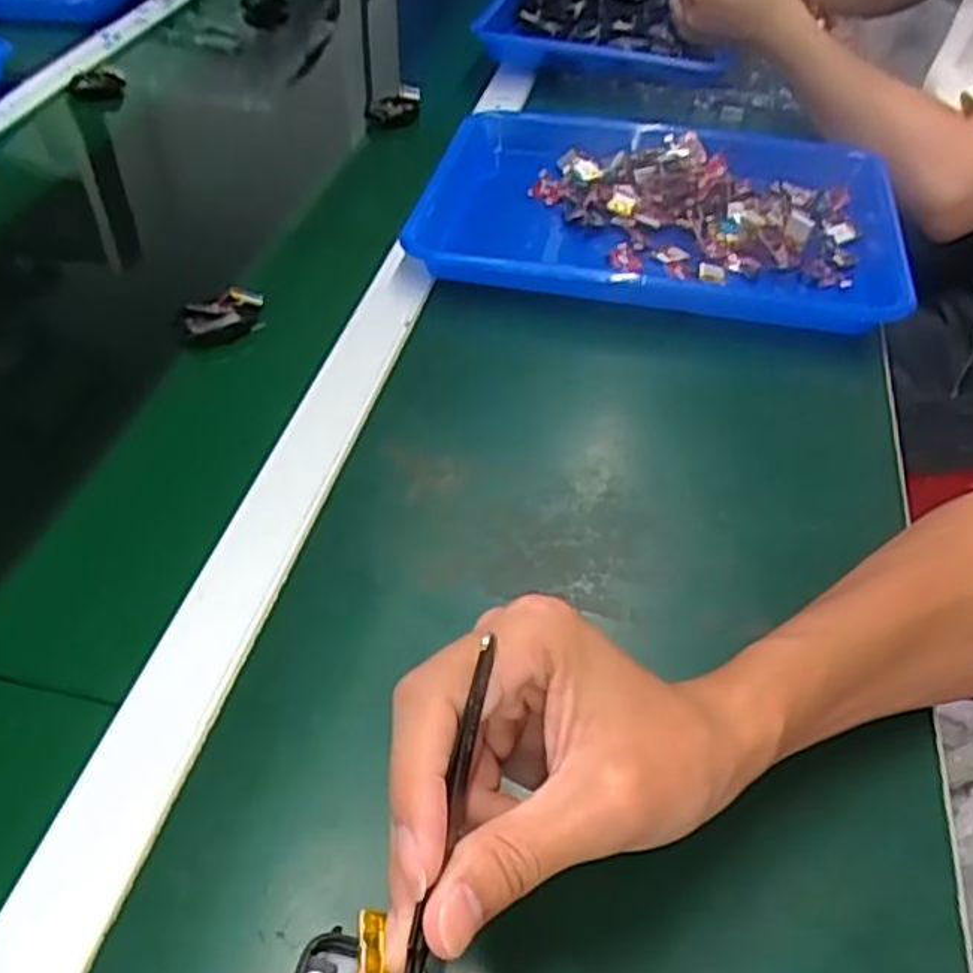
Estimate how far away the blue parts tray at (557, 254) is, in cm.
63.6
